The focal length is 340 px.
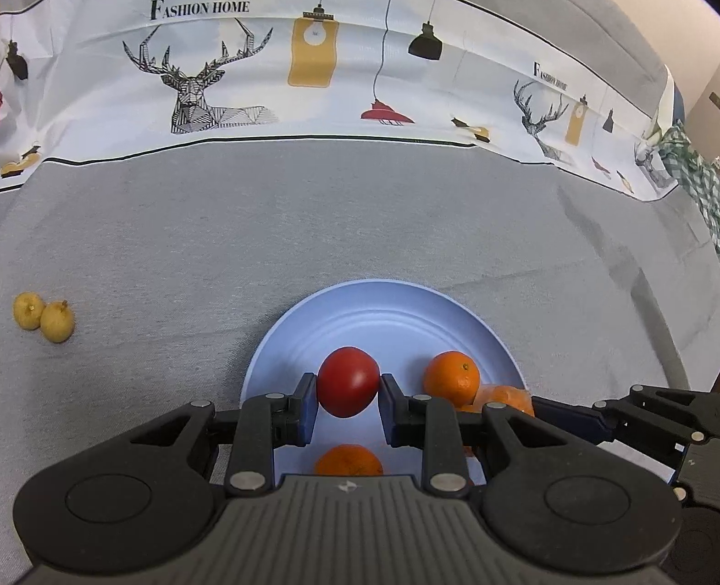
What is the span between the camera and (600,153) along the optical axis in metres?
0.685

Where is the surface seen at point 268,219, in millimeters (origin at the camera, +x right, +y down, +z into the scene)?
(-76, -61, 273)

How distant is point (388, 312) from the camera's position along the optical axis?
0.243 m

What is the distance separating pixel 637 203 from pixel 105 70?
1.126 m

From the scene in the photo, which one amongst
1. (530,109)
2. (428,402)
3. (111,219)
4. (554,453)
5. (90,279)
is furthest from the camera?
(530,109)

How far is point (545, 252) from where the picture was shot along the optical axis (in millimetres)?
363

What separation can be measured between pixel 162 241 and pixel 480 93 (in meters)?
0.543

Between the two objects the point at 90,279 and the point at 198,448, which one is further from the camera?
the point at 90,279

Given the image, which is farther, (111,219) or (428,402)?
(111,219)

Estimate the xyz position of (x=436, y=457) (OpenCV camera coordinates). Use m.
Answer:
(0.017, 0.037, 0.069)

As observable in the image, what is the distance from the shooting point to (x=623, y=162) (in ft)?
2.405

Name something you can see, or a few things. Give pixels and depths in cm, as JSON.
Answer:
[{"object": "light blue plate", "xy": [382, 304], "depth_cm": 24.1}, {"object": "red tomato", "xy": [348, 382], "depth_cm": 14.0}, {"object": "printed white cloth", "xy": [313, 75], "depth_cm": 38.8}]

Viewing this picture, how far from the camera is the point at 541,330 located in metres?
0.293

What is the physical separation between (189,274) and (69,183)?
0.576ft

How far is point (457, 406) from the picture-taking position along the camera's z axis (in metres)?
0.206

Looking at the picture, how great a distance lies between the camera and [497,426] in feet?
0.266

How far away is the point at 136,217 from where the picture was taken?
23.5 centimetres

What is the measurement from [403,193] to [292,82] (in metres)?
0.224
